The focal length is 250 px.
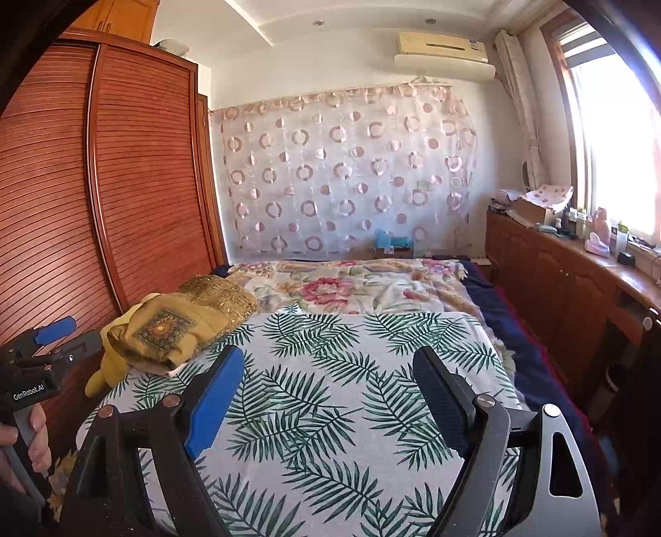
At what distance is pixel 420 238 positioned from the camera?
2.037 m

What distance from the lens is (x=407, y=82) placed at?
1520 millimetres

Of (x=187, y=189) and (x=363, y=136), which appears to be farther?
(x=363, y=136)

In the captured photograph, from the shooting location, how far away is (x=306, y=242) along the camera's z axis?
7.064 ft

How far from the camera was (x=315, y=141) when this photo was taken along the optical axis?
5.939 ft

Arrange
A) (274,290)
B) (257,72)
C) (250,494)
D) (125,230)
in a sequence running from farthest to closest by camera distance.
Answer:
(257,72)
(274,290)
(125,230)
(250,494)

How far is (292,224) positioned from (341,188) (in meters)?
0.510

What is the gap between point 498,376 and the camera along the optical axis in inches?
13.23

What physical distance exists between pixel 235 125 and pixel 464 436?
2380mm

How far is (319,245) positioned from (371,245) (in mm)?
438

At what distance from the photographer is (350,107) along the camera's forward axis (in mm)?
1670

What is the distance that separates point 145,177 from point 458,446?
1167 millimetres

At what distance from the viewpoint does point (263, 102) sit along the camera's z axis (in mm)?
1699

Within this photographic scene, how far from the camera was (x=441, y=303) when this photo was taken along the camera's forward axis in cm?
104.6

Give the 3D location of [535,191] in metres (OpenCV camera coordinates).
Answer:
(1.586, -0.700, 1.409)

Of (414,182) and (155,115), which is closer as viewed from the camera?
(155,115)

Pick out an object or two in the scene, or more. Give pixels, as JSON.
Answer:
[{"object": "wooden cabinet", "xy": [570, 281]}, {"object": "sheet", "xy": [331, 392]}]

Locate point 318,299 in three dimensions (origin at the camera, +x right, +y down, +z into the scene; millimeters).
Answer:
(-50, 79, 1160)
